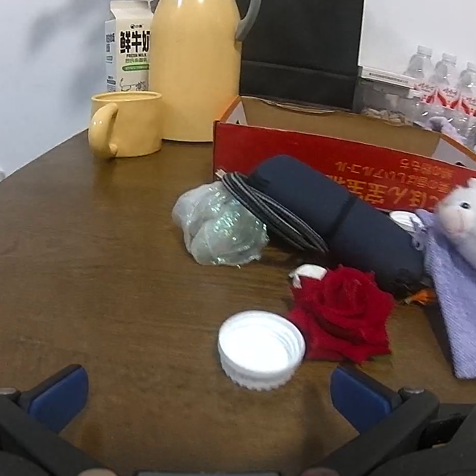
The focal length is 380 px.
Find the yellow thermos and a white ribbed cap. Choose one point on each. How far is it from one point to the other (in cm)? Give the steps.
Yellow thermos: at (200, 50), depth: about 45.8 cm
White ribbed cap: at (260, 349), depth: about 17.4 cm
Offset across the image: about 34.2 cm
Depth offset = 45.8 - 17.4 = 28.4 cm
Distance = sqrt(offset across the image^2 + depth offset^2) = sqrt(34.2^2 + 28.4^2) = 44.5 cm
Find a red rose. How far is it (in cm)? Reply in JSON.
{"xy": [343, 313], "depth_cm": 17.9}
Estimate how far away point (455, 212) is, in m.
0.220
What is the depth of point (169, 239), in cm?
29.0
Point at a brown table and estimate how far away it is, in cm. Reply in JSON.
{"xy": [34, 260], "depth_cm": 25.8}
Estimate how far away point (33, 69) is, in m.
0.734
